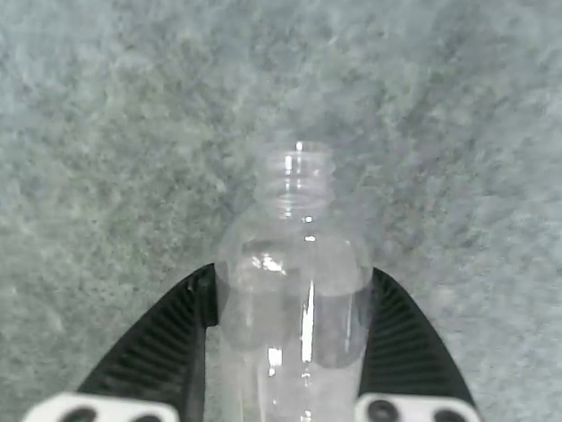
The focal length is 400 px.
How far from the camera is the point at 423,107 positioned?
0.13 meters

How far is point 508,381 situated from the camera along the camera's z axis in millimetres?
167

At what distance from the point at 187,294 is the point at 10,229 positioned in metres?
0.06

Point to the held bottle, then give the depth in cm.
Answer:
(297,204), 12.2 cm

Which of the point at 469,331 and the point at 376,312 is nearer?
the point at 376,312

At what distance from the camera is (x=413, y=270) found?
14.6 cm

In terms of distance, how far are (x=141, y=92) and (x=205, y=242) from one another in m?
0.05

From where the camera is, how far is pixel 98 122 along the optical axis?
0.12 meters

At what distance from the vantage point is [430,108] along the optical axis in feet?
0.43

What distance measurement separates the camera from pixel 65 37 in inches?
4.31

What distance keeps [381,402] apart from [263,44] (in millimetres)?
97

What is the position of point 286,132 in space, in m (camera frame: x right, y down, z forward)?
(0.002, -0.024, 0.125)

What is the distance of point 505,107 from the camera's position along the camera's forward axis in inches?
5.29

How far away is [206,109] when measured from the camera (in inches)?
4.71

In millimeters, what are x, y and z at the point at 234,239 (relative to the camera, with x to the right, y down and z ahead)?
(-14, 9, 124)

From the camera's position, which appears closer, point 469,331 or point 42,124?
point 42,124

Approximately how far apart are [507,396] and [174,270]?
0.487 feet
